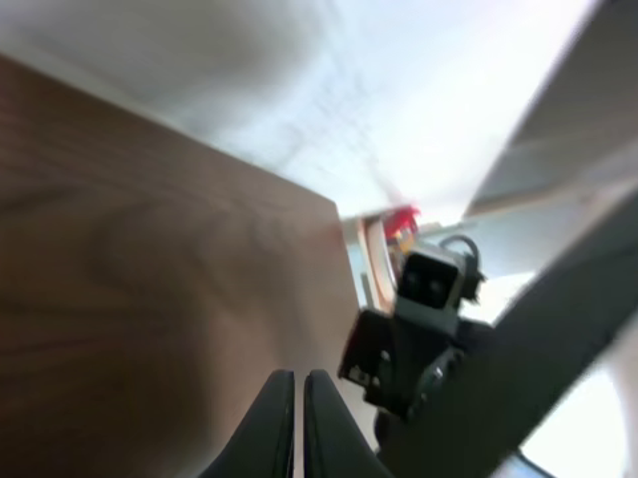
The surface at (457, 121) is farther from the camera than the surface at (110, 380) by 38.6 cm.
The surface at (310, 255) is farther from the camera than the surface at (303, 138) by 17.7 cm.
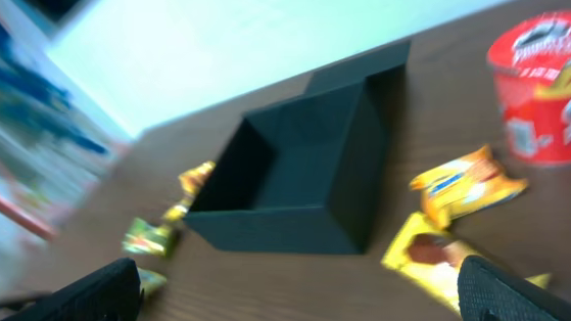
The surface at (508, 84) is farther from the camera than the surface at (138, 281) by 15.0 cm.
